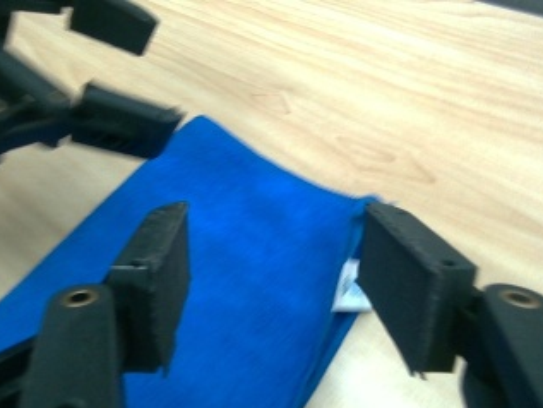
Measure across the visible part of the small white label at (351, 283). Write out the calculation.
True size ≈ 2.6 cm
Edge pixels: (351, 258), (351, 311)
Size in the image = 311 − 258 = 53 px
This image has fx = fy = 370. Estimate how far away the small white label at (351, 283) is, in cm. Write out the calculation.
Distance = focal length × true size / size in the image = 370 × 2.6 / 53 = 18.2 cm
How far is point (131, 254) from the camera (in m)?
0.076
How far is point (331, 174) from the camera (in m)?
0.219
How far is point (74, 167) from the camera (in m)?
0.240
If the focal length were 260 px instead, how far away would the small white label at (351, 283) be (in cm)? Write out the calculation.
Distance = focal length × true size / size in the image = 260 × 2.6 / 53 = 12.8 cm
